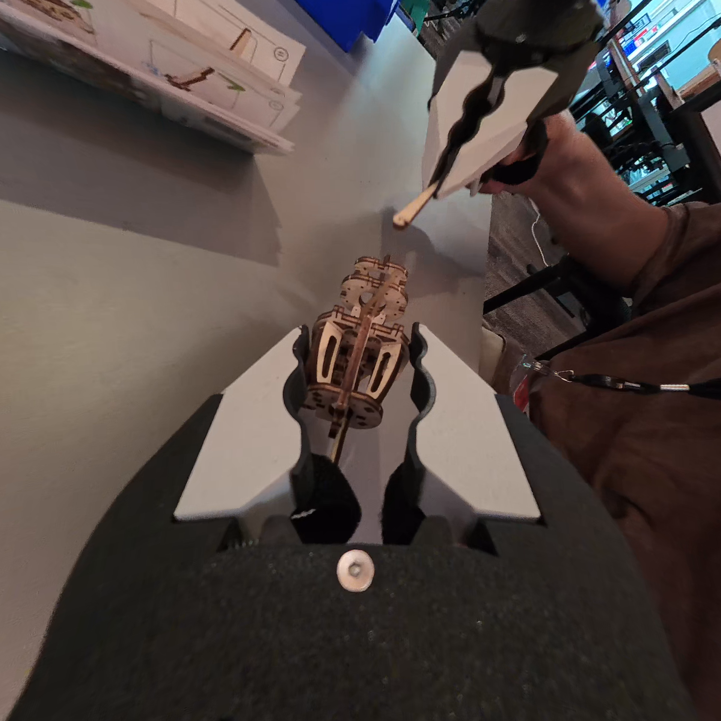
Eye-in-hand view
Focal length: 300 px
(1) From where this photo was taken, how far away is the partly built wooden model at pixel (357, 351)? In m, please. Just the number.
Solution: 0.117
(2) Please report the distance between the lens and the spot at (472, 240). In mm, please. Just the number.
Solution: 357
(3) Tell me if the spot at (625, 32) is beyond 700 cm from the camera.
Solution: No.
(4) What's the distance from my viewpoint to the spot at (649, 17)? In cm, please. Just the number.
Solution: 360.6
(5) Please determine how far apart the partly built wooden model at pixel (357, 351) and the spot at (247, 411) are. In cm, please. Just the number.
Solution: 4.7
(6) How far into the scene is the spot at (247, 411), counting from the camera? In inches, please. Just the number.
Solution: 3.4
